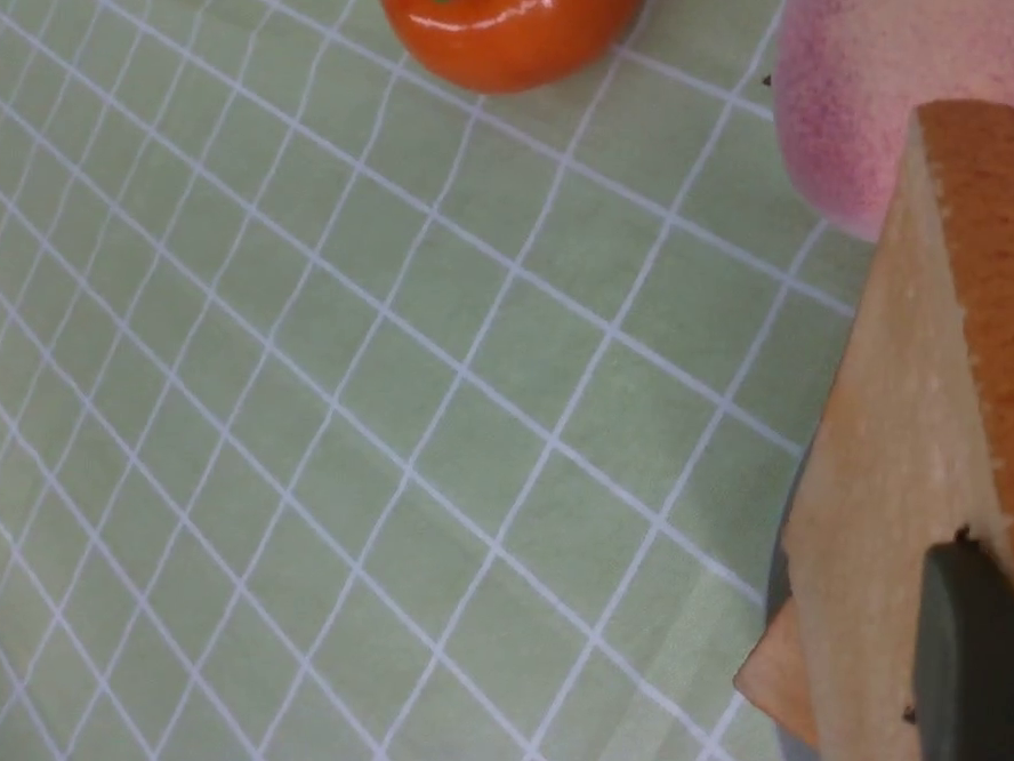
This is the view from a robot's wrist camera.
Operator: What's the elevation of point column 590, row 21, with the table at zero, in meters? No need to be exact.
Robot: Its height is 0.04 metres.
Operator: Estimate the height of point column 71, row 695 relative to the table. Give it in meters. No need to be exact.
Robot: Its height is 0.00 metres.
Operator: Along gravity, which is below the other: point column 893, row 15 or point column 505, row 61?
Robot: It's point column 505, row 61.
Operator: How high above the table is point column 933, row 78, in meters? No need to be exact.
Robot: It's 0.07 metres up.
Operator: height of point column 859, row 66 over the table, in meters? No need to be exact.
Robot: Its height is 0.07 metres.
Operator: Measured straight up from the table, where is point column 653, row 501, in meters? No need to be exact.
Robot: Its height is 0.00 metres.
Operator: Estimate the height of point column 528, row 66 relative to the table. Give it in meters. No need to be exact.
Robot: It's 0.04 metres up.
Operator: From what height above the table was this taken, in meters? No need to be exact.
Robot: The camera is at 0.27 metres.
